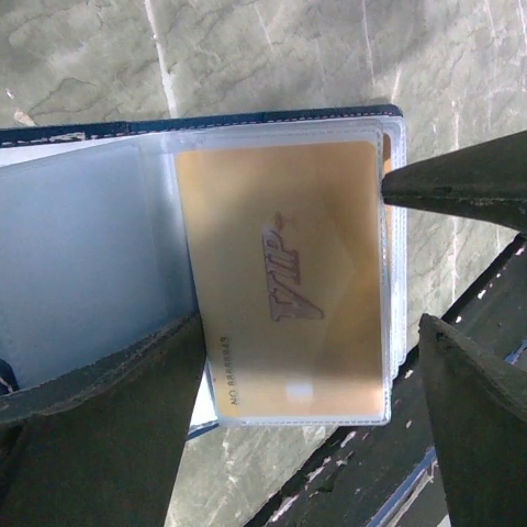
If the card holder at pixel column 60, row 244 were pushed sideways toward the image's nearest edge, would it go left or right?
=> left
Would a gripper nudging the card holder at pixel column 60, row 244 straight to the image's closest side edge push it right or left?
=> left
